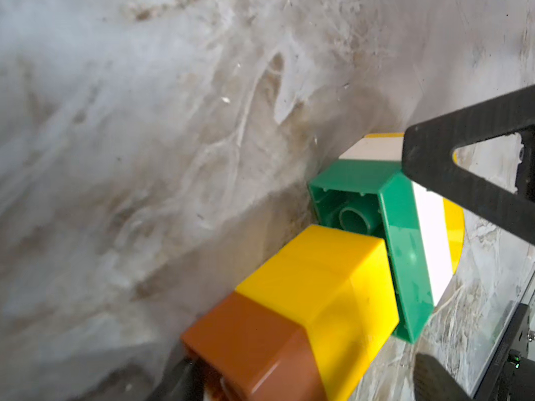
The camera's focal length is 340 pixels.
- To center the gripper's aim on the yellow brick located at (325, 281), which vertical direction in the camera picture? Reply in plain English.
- Per the wrist feed, pointing the jaws at the yellow brick located at (325, 281) needs a move up.
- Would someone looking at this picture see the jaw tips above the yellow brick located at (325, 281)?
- No.
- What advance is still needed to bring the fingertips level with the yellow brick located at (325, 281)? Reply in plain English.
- The approach-axis offset between the TCP and the yellow brick located at (325, 281) is 1.3 centimetres.
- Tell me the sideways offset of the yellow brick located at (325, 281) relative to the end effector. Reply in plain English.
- The lateral move that lines the hand up with the yellow brick located at (325, 281) is 0.5 centimetres to the right.
